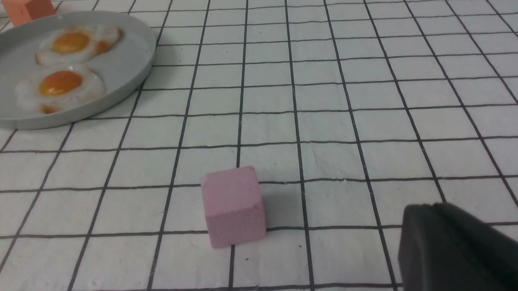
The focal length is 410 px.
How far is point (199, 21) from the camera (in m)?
0.479
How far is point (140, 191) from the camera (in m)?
0.295
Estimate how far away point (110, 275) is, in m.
0.249
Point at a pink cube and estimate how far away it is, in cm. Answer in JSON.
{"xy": [233, 206], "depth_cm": 23.6}
